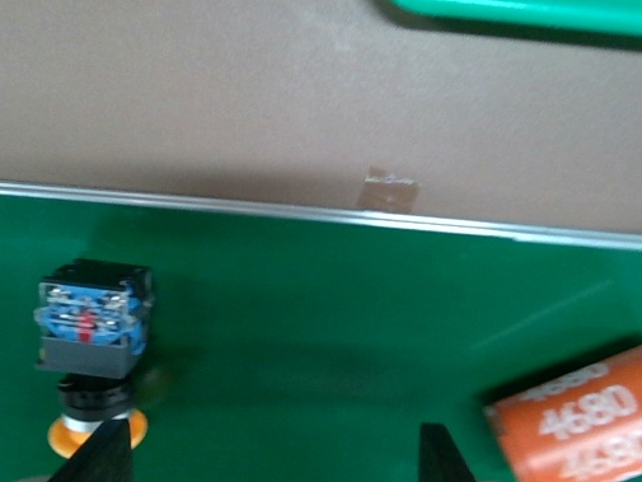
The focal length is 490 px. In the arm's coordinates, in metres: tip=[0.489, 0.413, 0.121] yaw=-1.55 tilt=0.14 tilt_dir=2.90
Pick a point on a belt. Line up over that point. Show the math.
Belt: at (284, 356)
Where the gripper would land: (290, 360)
Offset right in the image ≈ -0.003 m
Offset up in the image ≈ 0.002 m
Image right, in the arm's axes = (cos(yaw), sin(yaw)) = (cos(-1.55), sin(-1.55)) = (0.021, -1.000)
Image up, in the arm's axes = (-sin(yaw), cos(yaw)) = (1.000, 0.021)
Move = offset right · image right + offset up · image up = -0.003 · (0.021, -1.000) + 0.002 · (1.000, 0.021) = (0.002, 0.003) m
Target = tip + move = (0.489, 0.413) + (0.002, 0.003) = (0.491, 0.416) m
Distance to move = √(0.002² + 0.003²) = 0.004 m
Lined up already (within 0.02 m)? 0.004 < 0.02, so yes
